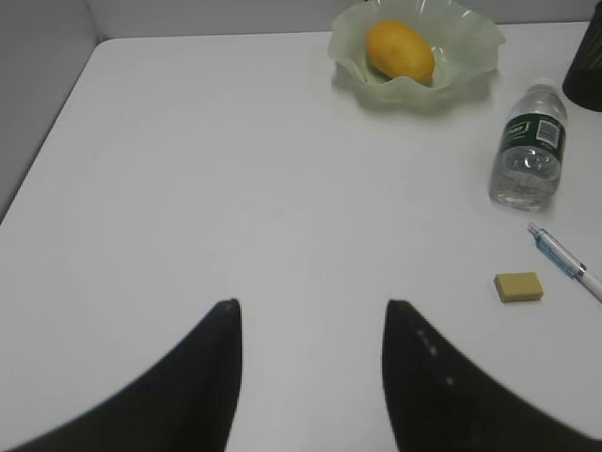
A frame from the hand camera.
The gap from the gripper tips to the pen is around 36 centimeters.
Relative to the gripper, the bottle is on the right.
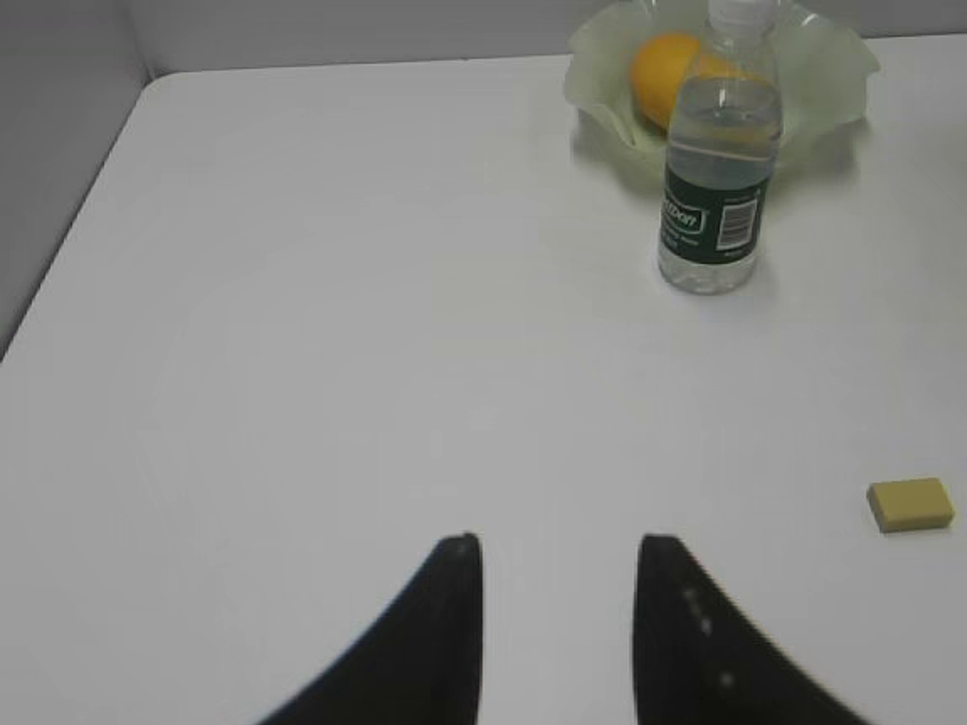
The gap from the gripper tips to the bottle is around 35 centimeters.
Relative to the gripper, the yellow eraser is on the right.
